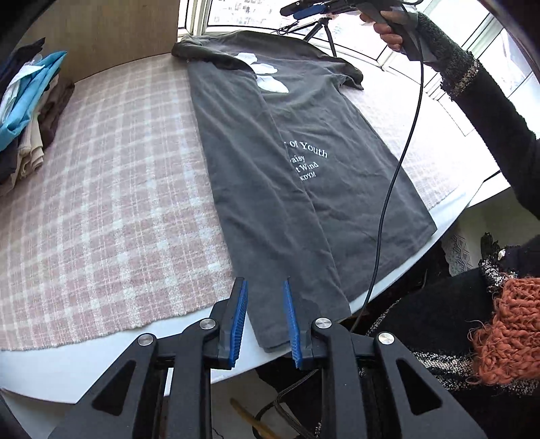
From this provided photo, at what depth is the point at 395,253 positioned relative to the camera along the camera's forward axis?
248mm

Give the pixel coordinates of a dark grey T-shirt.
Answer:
(297, 176)

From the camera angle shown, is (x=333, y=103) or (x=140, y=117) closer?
(x=140, y=117)

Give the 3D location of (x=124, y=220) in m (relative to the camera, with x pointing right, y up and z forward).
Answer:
(-0.154, 0.006, 0.191)

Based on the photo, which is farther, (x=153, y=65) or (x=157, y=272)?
(x=153, y=65)

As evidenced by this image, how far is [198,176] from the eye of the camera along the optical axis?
0.219 m

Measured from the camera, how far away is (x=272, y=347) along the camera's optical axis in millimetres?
174

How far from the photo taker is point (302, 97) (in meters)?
0.312

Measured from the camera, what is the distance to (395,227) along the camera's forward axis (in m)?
0.262

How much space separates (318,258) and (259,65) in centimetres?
38.4

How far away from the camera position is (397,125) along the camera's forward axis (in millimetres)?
403

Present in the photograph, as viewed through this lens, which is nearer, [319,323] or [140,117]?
[319,323]

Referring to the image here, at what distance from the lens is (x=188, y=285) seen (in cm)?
18.5

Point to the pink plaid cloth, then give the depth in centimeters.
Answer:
(101, 188), 19.3 centimeters

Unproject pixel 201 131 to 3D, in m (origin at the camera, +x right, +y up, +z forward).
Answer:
(-0.079, 0.119, 0.233)

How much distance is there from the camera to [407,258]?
0.835 ft

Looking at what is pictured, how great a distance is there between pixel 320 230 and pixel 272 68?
0.346 m

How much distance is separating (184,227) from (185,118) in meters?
0.160

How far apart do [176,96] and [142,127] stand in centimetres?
7.9
